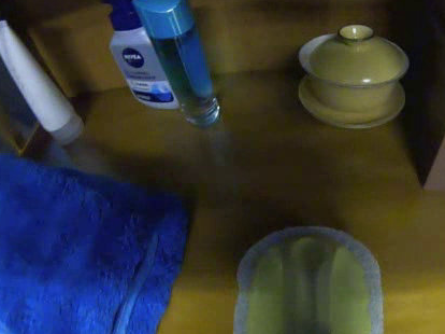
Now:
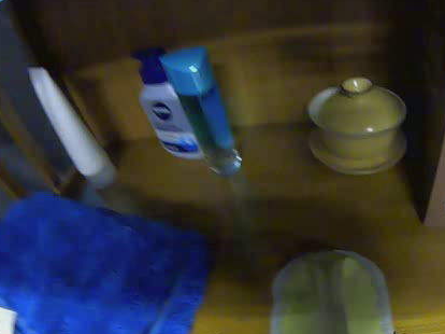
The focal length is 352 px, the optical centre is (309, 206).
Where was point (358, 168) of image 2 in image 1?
[352, 121]
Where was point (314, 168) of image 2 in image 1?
[302, 119]
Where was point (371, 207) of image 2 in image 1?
[364, 166]
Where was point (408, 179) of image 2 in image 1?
[406, 136]
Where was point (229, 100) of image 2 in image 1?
[209, 46]
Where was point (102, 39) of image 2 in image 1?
out of view
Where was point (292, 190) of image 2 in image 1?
[277, 145]
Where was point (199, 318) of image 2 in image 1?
[175, 293]
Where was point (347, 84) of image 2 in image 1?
[345, 31]
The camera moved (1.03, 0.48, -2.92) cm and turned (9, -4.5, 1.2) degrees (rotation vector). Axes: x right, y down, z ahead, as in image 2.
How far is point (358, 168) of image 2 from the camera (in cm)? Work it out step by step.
In image 1: (352, 121)
Lens distortion: too large to triangulate
Depth by eye ≈ 30.7 cm
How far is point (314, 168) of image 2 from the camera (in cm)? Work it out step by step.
In image 1: (302, 119)
Lens distortion: too large to triangulate
Depth by eye ≈ 32.8 cm
